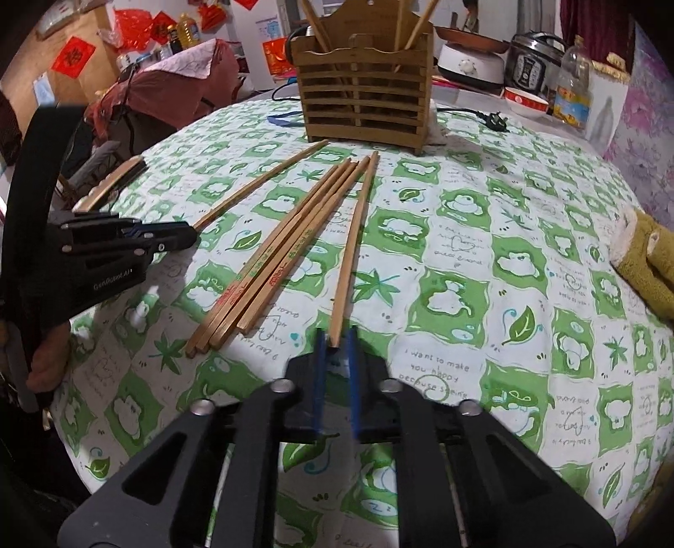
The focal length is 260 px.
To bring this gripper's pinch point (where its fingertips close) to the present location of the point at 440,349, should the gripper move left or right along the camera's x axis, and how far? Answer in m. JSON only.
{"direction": "right", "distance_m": 0.050}

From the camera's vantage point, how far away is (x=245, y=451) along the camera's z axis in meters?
0.050

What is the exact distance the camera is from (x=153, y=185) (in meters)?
0.271

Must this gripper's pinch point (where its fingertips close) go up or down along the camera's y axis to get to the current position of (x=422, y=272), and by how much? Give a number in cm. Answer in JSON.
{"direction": "up", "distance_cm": 3.5}

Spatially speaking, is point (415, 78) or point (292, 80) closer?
point (415, 78)

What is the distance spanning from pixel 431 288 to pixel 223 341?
0.392 feet

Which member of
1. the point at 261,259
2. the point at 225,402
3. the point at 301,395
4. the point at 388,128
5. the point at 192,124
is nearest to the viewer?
the point at 301,395

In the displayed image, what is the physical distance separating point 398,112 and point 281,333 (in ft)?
0.790

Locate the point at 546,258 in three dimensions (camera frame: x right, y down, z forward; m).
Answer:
(0.152, -0.008, 0.143)

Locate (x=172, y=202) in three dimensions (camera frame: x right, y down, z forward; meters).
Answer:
(-0.178, -0.072, 0.232)

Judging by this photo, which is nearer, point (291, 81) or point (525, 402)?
point (525, 402)

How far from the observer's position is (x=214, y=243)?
182 millimetres

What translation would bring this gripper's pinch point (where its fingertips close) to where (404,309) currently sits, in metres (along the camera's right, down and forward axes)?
(0.034, -0.015, 0.005)

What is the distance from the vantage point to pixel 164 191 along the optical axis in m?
0.251

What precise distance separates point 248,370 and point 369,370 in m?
0.064

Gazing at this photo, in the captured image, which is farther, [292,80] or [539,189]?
[292,80]

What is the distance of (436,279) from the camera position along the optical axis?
0.472ft

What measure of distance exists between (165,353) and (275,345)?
0.071 m

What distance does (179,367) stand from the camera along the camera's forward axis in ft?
0.385

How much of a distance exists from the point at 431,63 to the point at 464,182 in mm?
128

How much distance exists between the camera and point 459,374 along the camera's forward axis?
106 millimetres

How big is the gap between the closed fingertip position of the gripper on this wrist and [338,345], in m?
0.005

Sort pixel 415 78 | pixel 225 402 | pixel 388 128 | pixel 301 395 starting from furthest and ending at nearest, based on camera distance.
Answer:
pixel 388 128 → pixel 415 78 → pixel 225 402 → pixel 301 395

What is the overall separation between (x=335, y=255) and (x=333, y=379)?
0.079 meters

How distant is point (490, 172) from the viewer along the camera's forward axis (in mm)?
218

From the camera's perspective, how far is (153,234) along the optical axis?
15.0 cm

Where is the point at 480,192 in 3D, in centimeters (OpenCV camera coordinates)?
(12.7, -6.9, 19.7)
